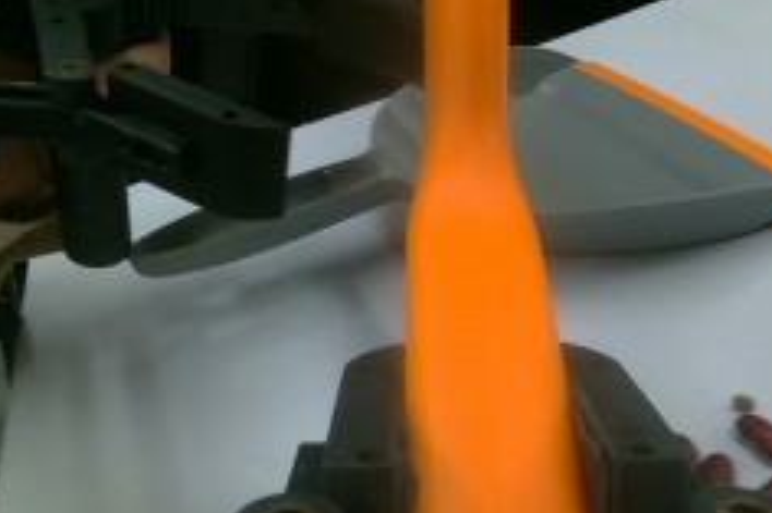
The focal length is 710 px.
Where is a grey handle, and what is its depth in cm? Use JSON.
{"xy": [351, 187], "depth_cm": 27.5}
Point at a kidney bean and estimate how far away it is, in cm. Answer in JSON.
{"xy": [760, 432], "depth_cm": 19.1}
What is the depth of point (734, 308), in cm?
23.3
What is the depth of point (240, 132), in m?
0.138
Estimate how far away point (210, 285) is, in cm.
31.2
